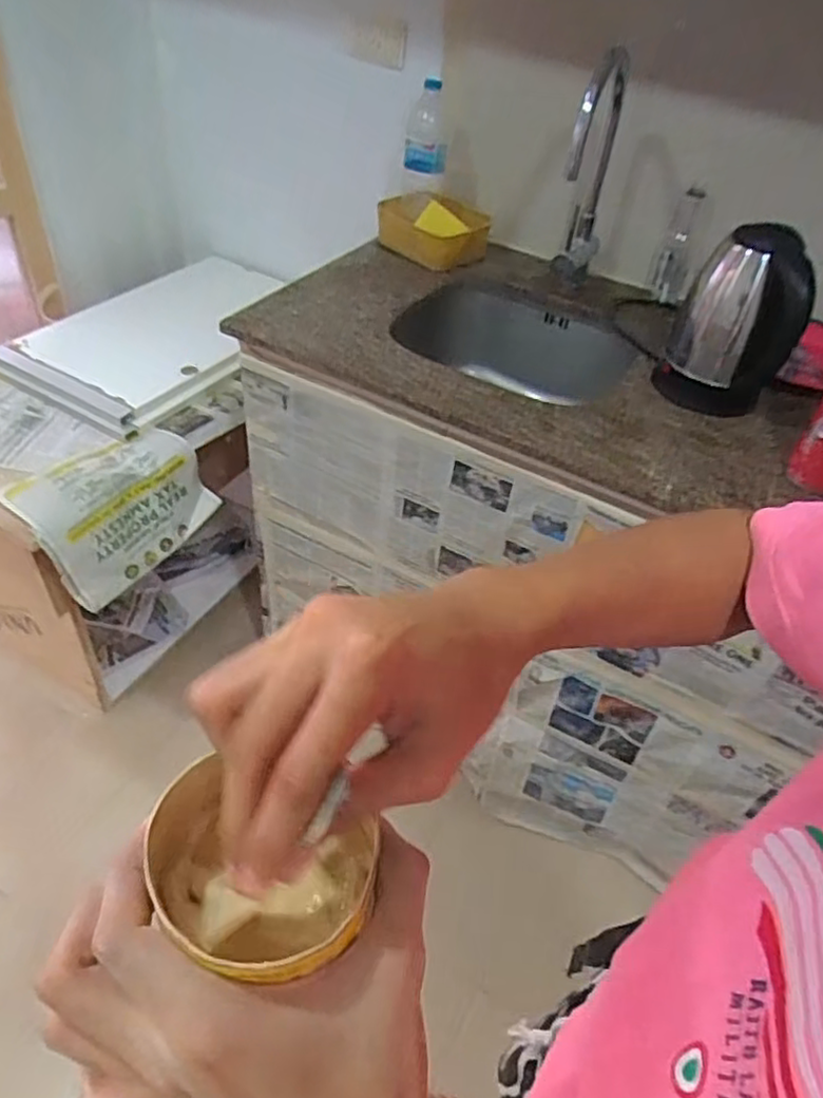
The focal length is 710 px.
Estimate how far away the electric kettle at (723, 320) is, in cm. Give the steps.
Endpoints: (789, 226), (695, 412)
Actual size ≈ 29.9 cm
Size in the image = sqrt((789 - 695)^2 + (412 - 226)^2) = 208 px
Depth = focal length * actual size / size in the image = 710 * 29.9 / 208 = 102.1 cm
